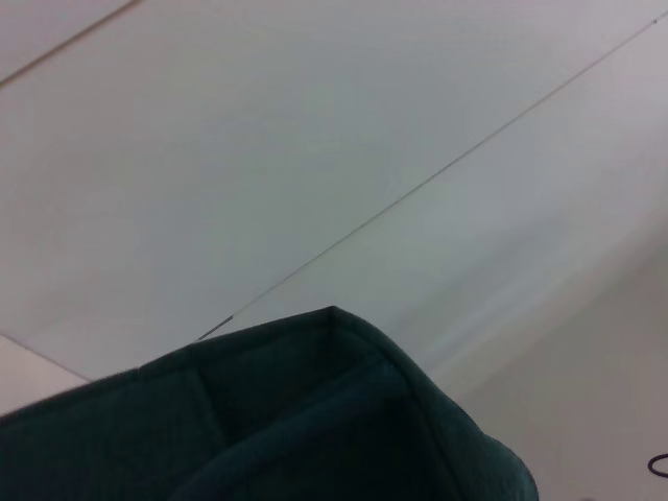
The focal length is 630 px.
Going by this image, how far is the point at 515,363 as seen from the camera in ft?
5.603

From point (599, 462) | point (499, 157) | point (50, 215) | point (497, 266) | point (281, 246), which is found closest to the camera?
point (50, 215)

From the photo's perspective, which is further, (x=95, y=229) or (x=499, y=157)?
(x=499, y=157)

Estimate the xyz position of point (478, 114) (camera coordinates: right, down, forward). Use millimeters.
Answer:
(156, -144, 658)

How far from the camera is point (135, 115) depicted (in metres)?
0.419

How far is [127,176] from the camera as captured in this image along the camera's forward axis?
456 millimetres

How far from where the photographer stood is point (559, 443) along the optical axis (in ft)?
5.364

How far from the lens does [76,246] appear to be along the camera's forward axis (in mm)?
480

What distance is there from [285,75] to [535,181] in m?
0.508

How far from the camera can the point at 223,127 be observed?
1.545 ft

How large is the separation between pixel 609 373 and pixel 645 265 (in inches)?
12.34

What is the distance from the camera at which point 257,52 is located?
437 millimetres

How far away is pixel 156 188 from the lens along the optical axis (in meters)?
0.478

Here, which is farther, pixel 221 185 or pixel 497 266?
pixel 497 266

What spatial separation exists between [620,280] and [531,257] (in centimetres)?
67.9

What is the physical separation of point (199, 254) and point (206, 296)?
0.234 feet

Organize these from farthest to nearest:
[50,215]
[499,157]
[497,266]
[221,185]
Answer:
[497,266] → [499,157] → [221,185] → [50,215]

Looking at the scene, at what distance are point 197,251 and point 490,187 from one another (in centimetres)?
40.5

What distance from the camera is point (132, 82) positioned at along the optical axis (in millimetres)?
400

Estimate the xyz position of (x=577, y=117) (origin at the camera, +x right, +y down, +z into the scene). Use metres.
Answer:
(0.310, -0.169, 0.794)

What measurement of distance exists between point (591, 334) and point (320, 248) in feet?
4.219

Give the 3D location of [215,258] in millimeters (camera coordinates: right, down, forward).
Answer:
(-103, 4, 585)

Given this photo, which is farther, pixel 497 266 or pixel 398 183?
pixel 497 266
